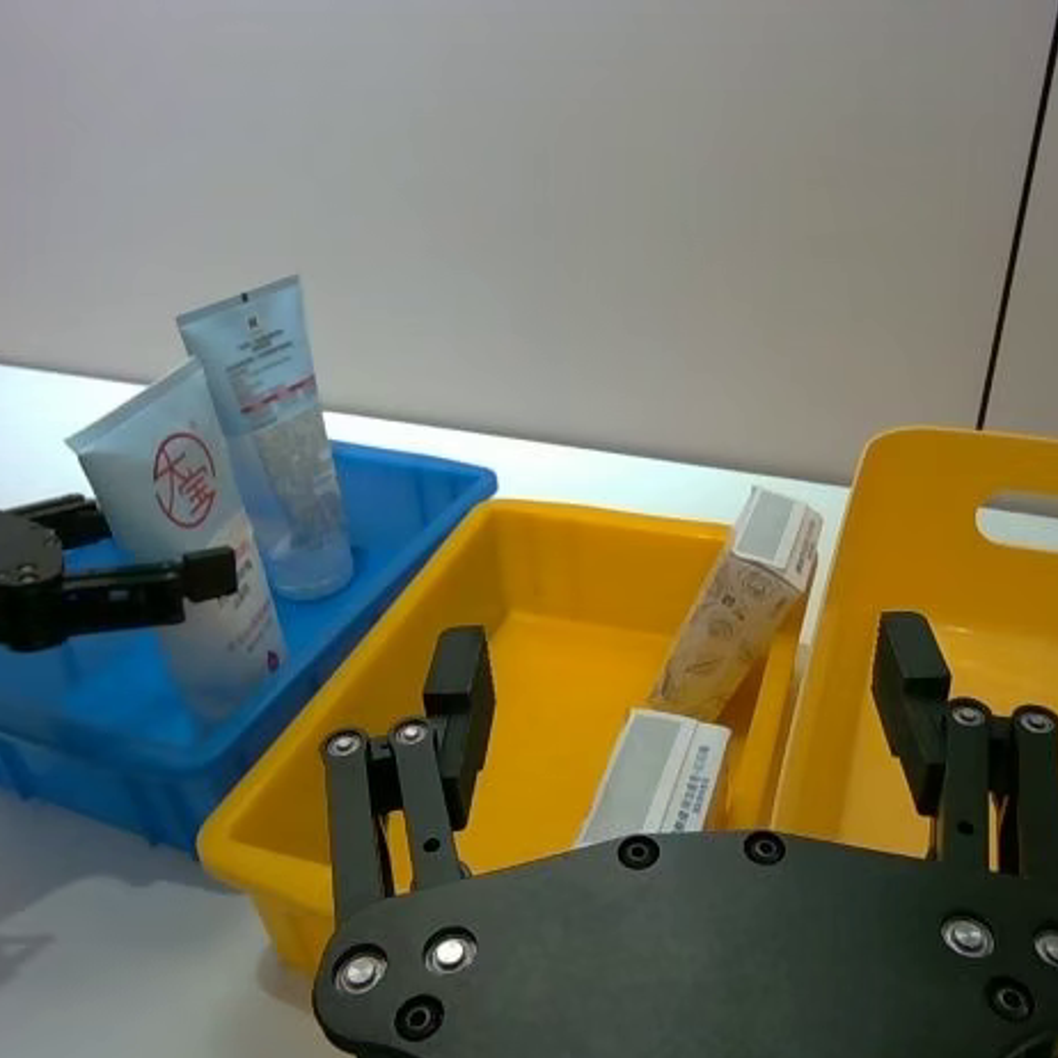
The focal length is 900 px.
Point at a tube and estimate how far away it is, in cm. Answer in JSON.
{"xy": [248, 337], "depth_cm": 40.9}
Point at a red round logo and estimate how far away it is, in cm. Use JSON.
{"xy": [182, 459], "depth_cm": 34.3}
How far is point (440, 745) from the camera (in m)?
0.158
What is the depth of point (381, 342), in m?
0.647
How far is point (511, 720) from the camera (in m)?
0.425
